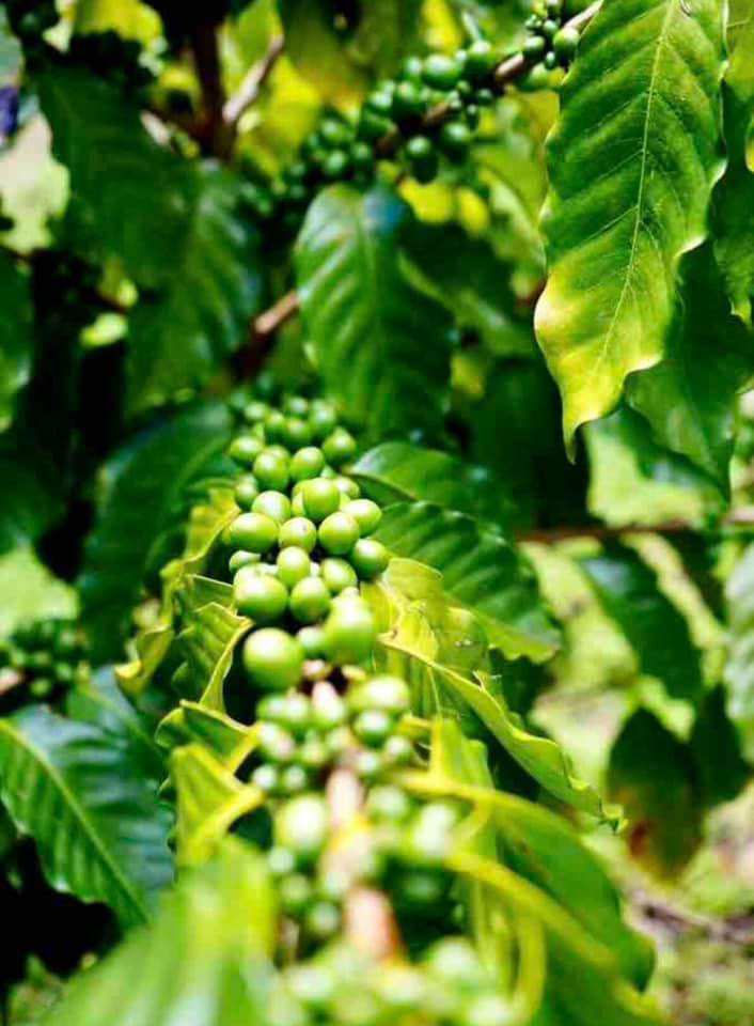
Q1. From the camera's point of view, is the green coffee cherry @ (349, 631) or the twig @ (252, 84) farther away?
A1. The twig.

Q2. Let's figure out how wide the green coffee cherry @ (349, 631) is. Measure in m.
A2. 0.013 m.

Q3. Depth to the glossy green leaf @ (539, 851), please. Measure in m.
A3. 0.346 m.

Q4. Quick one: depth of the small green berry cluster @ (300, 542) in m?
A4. 0.404 m.

